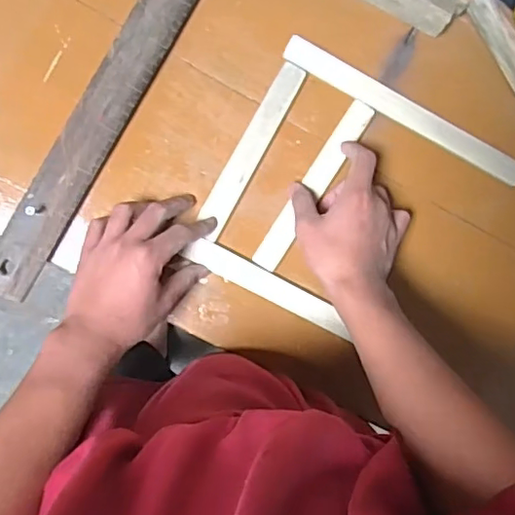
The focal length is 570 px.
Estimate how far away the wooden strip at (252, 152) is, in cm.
59.9
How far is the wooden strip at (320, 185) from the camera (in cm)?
60.7
